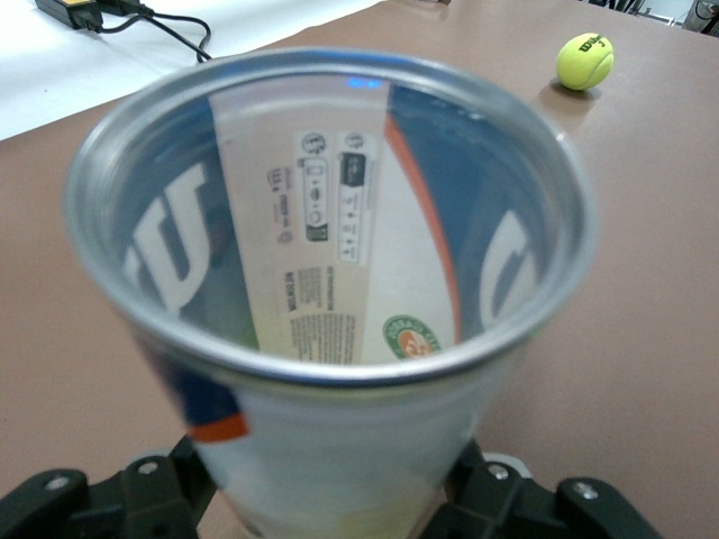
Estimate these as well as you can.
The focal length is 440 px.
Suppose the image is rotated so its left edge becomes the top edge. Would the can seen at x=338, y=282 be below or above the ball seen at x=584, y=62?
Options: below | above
above
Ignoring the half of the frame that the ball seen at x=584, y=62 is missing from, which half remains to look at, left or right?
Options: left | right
right
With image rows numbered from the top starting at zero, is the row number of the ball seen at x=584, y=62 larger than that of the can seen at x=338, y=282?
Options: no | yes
no
